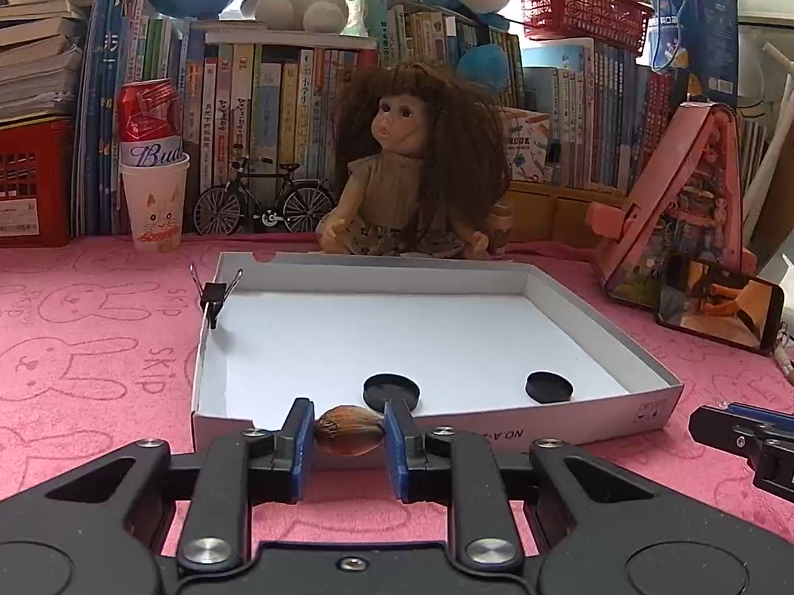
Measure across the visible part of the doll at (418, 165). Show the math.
True size ~ 19.9 cm
Endpoints: (336, 152), (509, 181)
Apparent size = sqrt((509 - 336)**2 + (181 - 152)**2) = 175 px
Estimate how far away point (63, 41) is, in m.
0.41
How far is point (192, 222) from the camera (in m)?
0.56
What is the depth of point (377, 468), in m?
0.23
